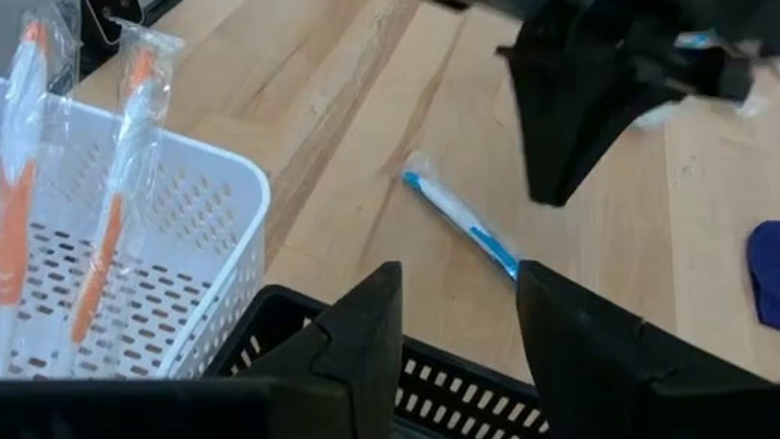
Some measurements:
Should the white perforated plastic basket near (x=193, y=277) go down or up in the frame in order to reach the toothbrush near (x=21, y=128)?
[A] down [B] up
B
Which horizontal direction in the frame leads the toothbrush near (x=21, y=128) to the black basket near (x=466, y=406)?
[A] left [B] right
B
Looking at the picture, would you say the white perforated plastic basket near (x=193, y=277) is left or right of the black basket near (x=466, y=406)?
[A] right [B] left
B
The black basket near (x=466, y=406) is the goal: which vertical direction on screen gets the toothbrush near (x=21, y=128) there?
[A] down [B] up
A
